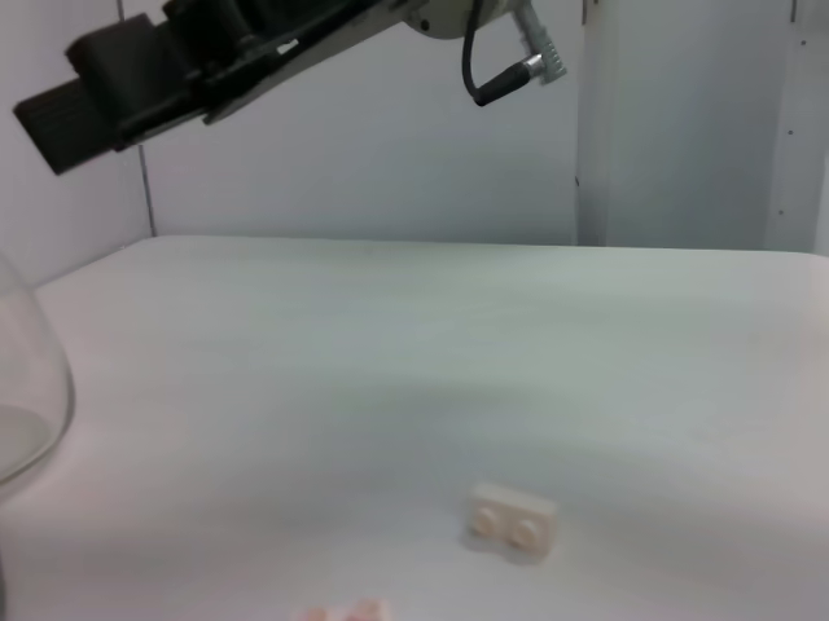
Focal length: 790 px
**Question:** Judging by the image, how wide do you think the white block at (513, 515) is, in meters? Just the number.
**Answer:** 0.018

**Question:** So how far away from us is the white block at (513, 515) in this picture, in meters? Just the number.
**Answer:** 0.283

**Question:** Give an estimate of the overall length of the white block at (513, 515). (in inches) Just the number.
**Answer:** 1.3

